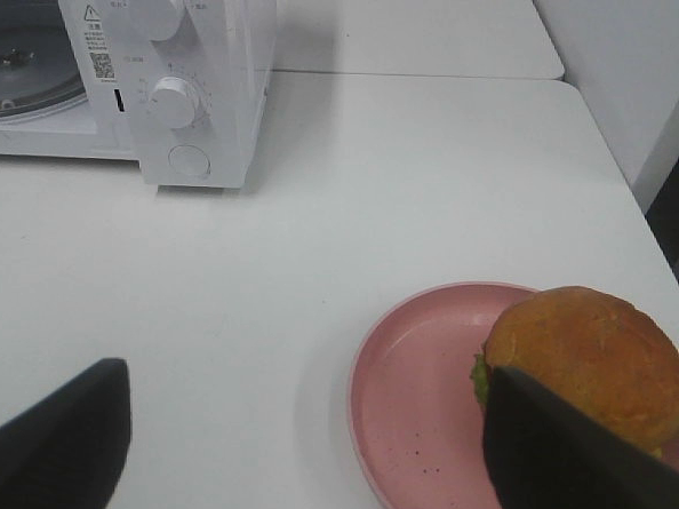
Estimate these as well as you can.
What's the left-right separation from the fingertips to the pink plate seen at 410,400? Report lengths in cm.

Right by 7.0cm

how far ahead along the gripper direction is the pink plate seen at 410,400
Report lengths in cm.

21.9cm

